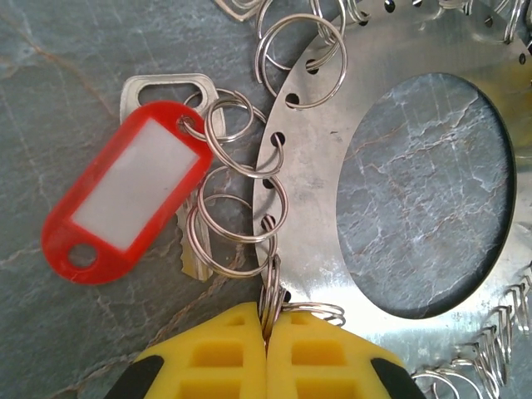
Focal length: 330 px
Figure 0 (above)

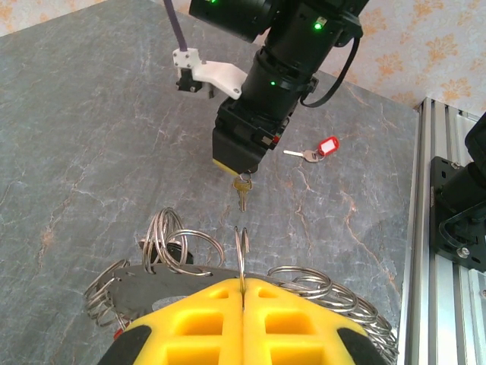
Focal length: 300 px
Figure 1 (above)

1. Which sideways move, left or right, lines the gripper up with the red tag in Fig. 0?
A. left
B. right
A
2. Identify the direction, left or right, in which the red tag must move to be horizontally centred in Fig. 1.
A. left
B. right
A
